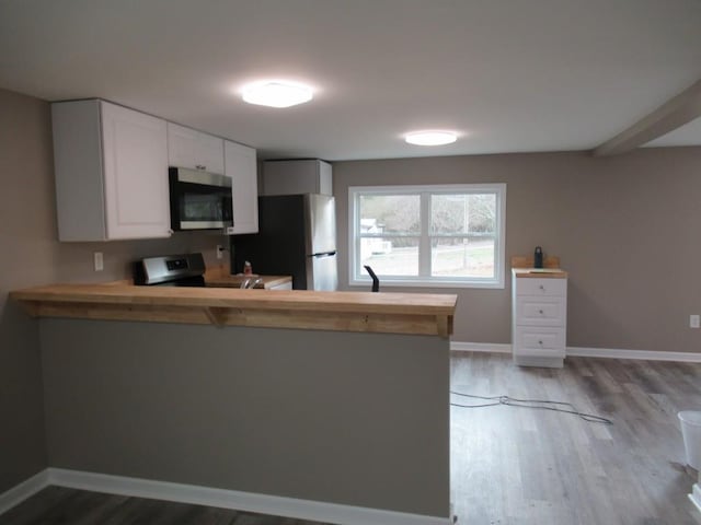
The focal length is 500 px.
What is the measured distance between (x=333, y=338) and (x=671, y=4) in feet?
5.75

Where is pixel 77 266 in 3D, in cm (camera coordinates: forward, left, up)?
(295, 160, -2)

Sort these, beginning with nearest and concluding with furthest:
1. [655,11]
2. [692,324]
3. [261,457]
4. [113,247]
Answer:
[655,11] → [261,457] → [113,247] → [692,324]

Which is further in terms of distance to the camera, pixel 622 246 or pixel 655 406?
pixel 622 246

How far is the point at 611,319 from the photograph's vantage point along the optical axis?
517 cm

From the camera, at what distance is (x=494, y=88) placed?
262cm

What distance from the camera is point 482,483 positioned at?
2.74 meters

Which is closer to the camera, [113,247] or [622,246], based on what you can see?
[113,247]

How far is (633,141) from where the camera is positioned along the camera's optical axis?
3.89m

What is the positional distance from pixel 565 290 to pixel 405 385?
316 cm

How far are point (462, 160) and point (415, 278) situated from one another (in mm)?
1386

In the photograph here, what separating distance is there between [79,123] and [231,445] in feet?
6.22

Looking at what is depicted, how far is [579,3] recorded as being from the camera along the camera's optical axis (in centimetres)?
161

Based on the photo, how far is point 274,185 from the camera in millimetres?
5152

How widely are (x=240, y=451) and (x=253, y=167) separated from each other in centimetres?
276

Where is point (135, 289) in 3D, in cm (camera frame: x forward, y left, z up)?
(257, 110, -14)

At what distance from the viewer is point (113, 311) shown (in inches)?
101

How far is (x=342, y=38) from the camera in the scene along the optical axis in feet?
6.24

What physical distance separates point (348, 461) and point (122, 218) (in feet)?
5.98

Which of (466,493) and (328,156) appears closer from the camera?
(466,493)

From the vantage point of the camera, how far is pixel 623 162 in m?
5.04

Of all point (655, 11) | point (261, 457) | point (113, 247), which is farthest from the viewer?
point (113, 247)

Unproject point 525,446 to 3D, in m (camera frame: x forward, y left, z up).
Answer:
(3.18, -1.10, -1.16)
